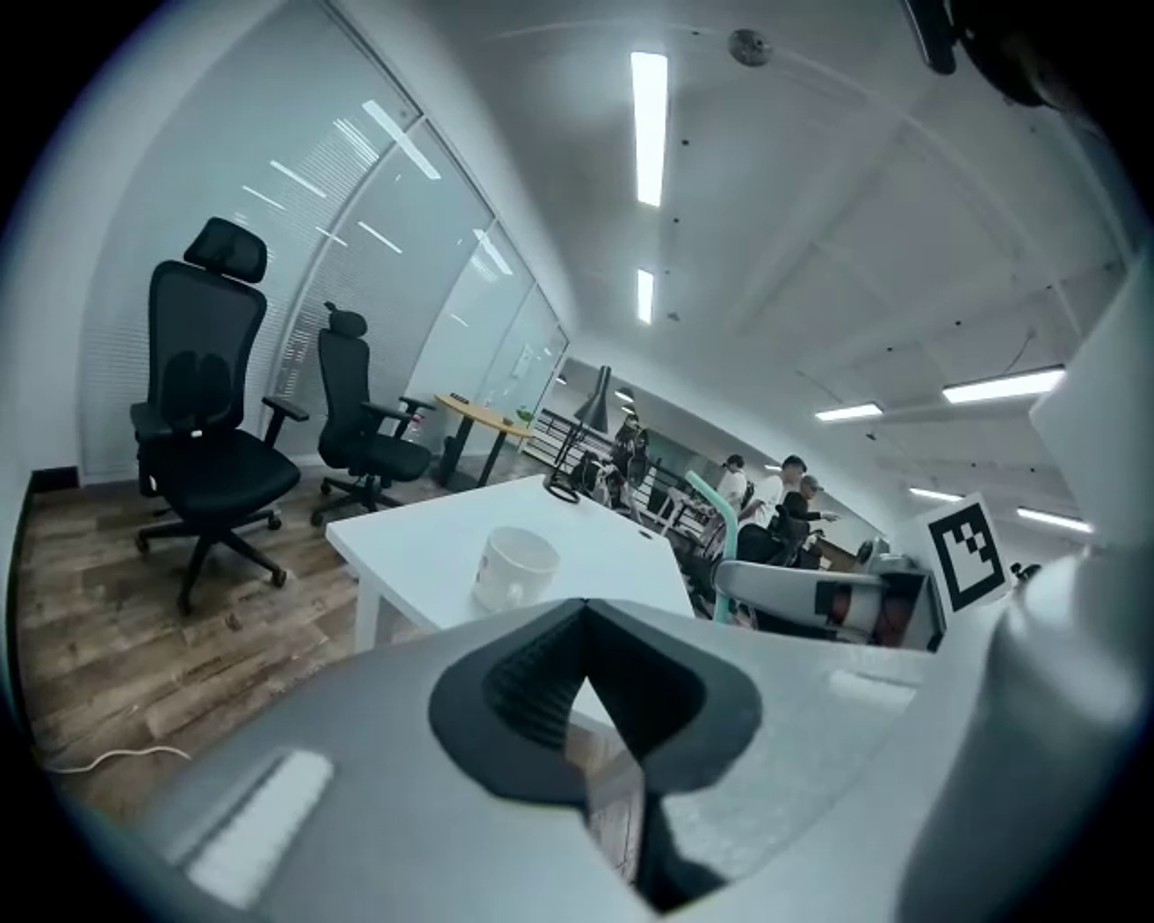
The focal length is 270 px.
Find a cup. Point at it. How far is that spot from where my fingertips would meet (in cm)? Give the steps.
Where the fingertips would meet: at (598, 588), depth ≈ 11.0 cm
Cup: at (507, 568), depth ≈ 28.9 cm
Ahead = object depth - fingertip depth = 28.9 - 11.0 = 17.9 cm
Right of the fingertips ≈ -8.9 cm
Down from the fingertips ≈ 6.5 cm
Distance = √(ahead² + right² + down²) = √(17.9² + (-8.9)² + 6.5²) = 21.0 cm
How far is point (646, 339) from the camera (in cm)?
441.9
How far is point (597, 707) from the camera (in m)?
0.231
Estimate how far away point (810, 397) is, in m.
3.738
